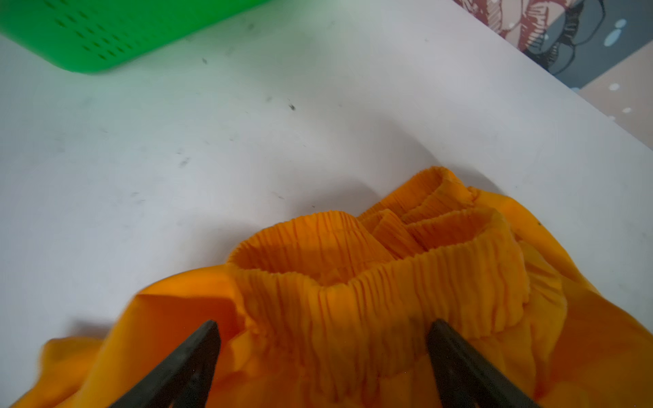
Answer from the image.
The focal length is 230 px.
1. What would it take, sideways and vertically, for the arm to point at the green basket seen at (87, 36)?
Left 176 mm, then up 113 mm
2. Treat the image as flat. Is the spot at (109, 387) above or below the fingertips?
Below
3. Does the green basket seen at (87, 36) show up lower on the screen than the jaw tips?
No
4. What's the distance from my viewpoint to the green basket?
About 172 mm
